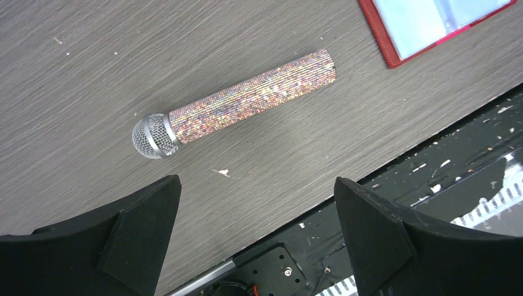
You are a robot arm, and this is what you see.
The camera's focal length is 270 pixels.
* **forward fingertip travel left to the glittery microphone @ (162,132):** 11.0 cm
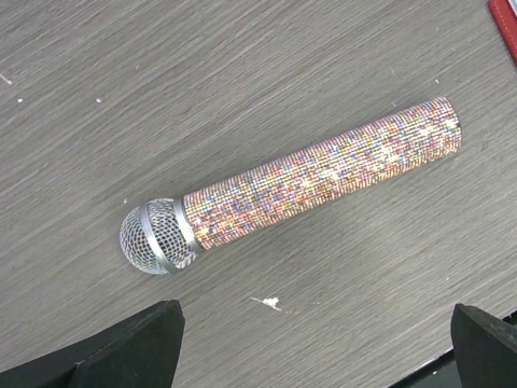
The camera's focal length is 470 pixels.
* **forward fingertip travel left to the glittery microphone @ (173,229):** 11.6 cm
